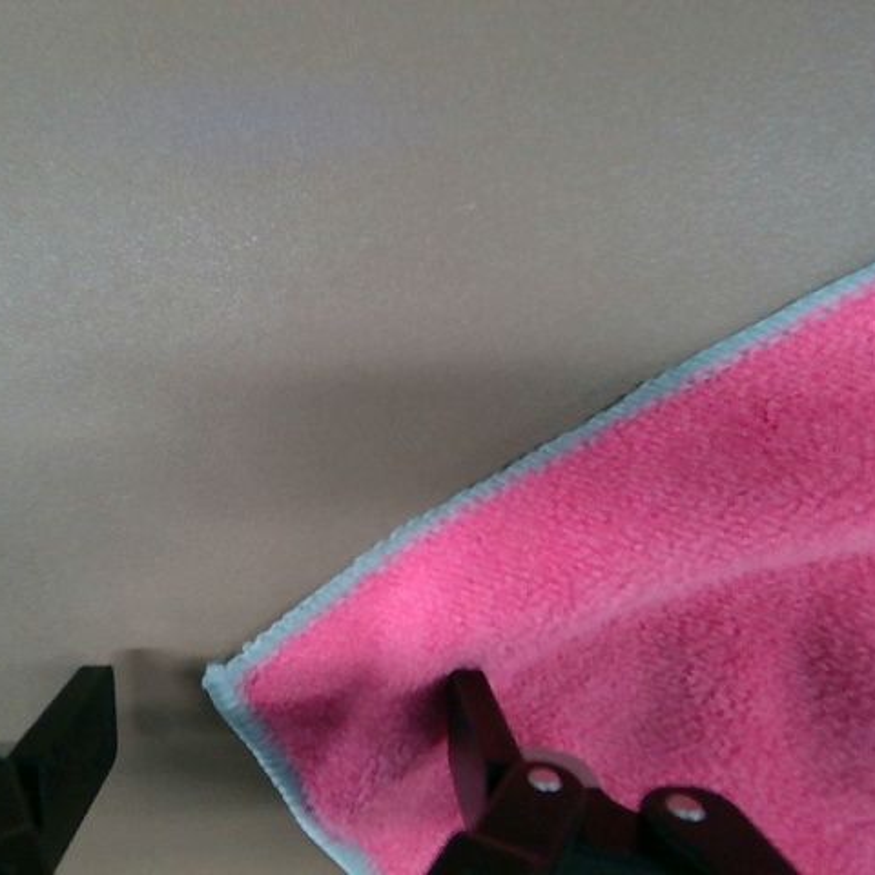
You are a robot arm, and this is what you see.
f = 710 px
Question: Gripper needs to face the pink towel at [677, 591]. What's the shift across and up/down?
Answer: The gripper is lined up with the pink towel at [677, 591] once it moves 3.2 inches to the right and 1.2 inches up.

